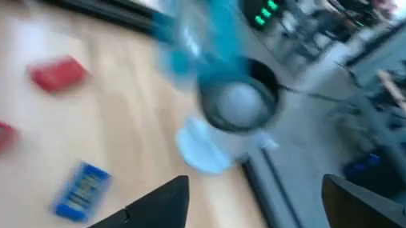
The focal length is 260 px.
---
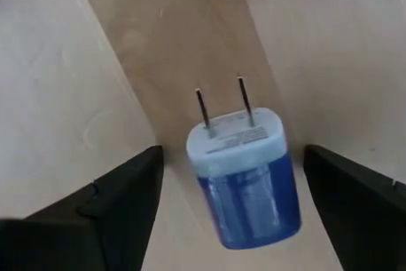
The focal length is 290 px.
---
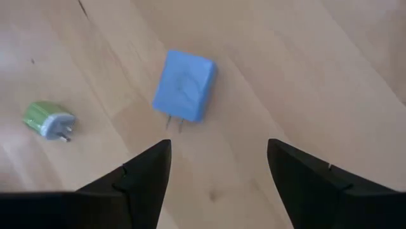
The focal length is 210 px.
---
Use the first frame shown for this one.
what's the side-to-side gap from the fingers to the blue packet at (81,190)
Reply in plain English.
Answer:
Roughly 184mm left for the blue packet at (81,190).
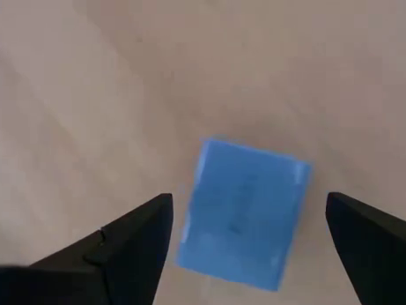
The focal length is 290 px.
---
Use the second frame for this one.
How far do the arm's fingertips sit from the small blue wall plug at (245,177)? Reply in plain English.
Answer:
27mm in a straight line.
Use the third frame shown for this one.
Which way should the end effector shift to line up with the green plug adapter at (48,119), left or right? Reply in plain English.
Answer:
Pretty sure it's left.
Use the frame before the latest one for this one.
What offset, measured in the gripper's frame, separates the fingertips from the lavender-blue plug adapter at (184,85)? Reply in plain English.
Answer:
Should be 26mm left, 16mm up and 79mm forward.
